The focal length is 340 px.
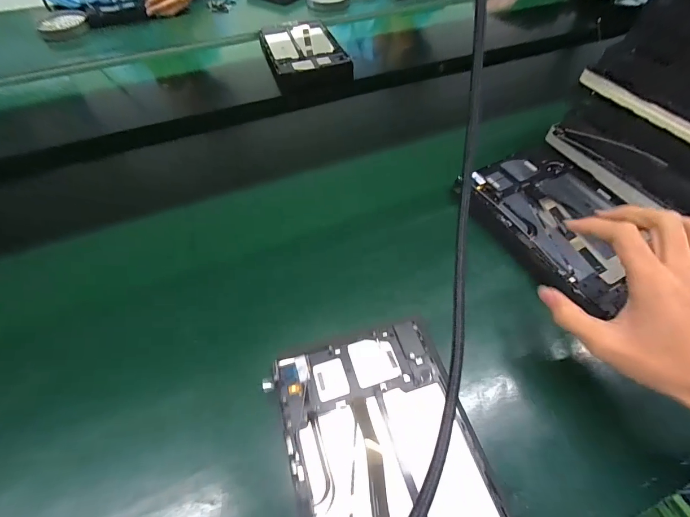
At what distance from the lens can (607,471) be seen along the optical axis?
0.982ft

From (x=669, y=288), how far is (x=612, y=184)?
0.818ft

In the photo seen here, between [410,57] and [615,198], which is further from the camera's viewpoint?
[410,57]

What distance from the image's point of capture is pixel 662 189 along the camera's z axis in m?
0.409

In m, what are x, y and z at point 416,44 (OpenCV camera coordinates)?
(0.238, -0.713, 1.137)

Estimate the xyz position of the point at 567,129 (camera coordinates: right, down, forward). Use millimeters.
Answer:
(308, -178, 471)

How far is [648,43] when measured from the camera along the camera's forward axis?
14.52 inches

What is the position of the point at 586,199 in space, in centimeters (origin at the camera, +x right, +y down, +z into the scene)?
(32.6, -8.0, 46.0)

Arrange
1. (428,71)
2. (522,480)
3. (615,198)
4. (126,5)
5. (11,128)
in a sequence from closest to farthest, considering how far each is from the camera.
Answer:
(522,480)
(615,198)
(428,71)
(126,5)
(11,128)

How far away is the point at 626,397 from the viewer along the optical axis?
335 millimetres

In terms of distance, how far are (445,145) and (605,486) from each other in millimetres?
461

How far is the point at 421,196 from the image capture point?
554 millimetres

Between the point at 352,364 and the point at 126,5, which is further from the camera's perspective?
the point at 126,5

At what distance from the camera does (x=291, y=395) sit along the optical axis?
12.23 inches

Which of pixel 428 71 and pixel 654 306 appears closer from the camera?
pixel 654 306

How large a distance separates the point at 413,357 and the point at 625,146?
0.381 meters

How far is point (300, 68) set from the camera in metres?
0.674

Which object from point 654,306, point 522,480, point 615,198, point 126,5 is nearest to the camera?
point 654,306

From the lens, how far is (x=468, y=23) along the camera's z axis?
102.7 centimetres

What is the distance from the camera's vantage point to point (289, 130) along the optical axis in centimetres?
101.4

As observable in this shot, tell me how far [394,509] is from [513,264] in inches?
11.50

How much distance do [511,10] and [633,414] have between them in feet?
3.860

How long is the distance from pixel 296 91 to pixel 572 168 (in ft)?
1.698
